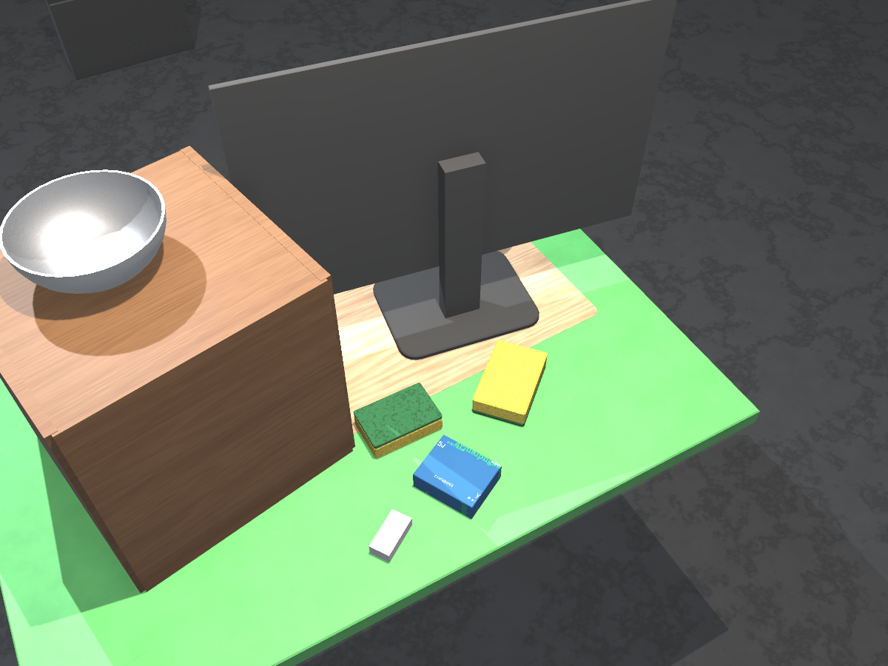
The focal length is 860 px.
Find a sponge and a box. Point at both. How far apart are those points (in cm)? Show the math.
Sponge: pixel (398, 419), depth ~ 112.9 cm
Box: pixel (457, 476), depth ~ 107.4 cm
Gap across the image ~ 10.0 cm
Depth gap = 112.9 - 107.4 = 5.5 cm
Total distance = sqrt(gap across the image**2 + depth gap**2) = sqrt(10.0**2 + 5.5**2) = 11.4 cm
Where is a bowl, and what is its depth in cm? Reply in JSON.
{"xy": [85, 231], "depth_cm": 93.0}
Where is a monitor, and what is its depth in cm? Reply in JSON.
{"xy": [451, 160], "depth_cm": 108.8}
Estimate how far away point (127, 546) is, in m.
0.930
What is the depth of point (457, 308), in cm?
126.9
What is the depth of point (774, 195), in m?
2.865
